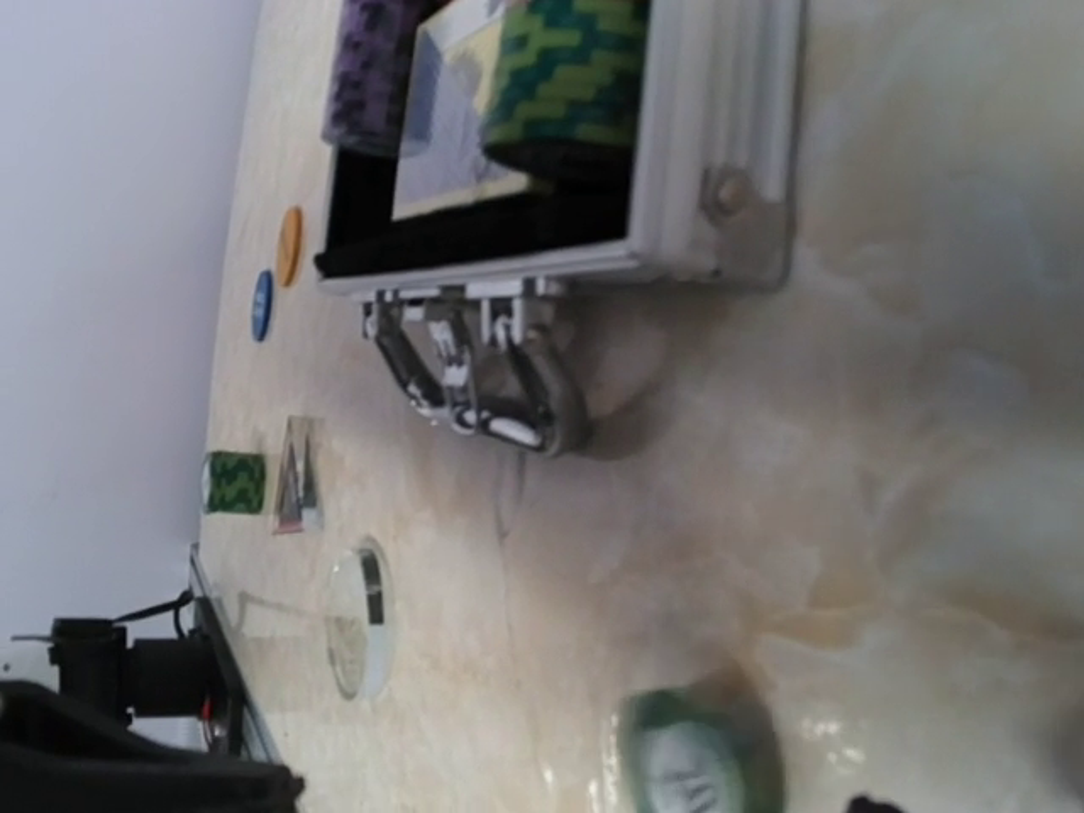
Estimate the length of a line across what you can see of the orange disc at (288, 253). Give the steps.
Real size ≈ 4.8 cm
Edge pixels: (284, 287), (294, 208)
Apparent size = sqrt((294 - 284)^2 + (287 - 208)^2) = 80 px
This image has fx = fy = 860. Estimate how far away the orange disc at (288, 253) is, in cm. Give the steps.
Depth = focal length * real size / apparent size = 860 * 4.8 / 80 = 51.6 cm
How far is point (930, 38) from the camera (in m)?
0.124
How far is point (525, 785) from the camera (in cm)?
21.7
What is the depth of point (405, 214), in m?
0.255
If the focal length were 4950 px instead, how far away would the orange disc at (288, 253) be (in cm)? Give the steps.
Depth = focal length * real size / apparent size = 4950 * 4.8 / 80 = 297.0 cm
